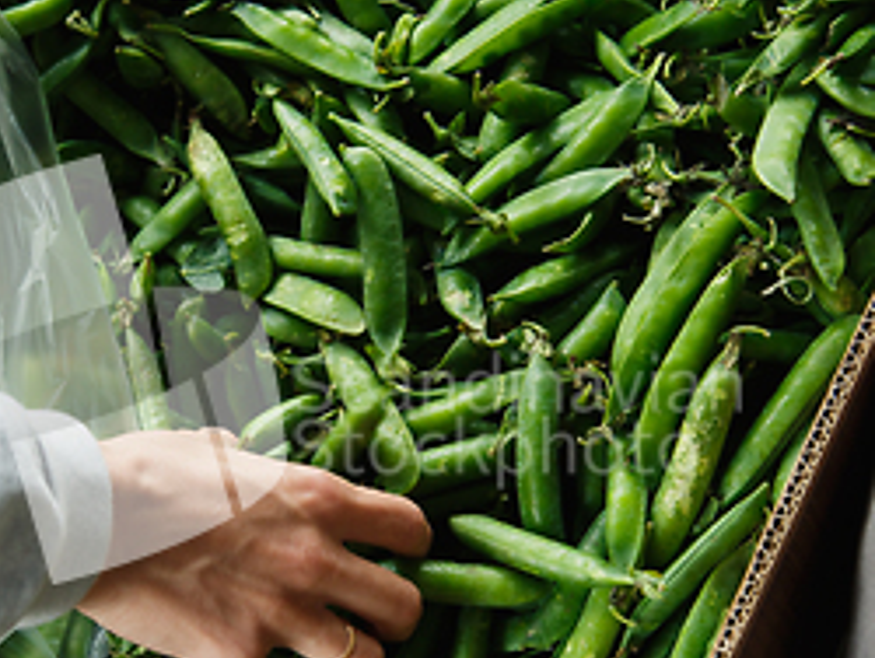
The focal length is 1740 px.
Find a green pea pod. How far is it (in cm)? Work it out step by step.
Pixel: (673, 292)
Endpoints: (614, 407), (726, 194)
Apparent size = √((726 − 614)² + (407 − 194)²) = 241 px
Physical size ≈ 8.5 cm
Depth = focal length × physical size ÷ apparent size = 1740 × 8.5 ÷ 241 = 61.4 cm
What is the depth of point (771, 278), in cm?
62.5
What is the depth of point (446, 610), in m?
0.624
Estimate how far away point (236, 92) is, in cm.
67.8
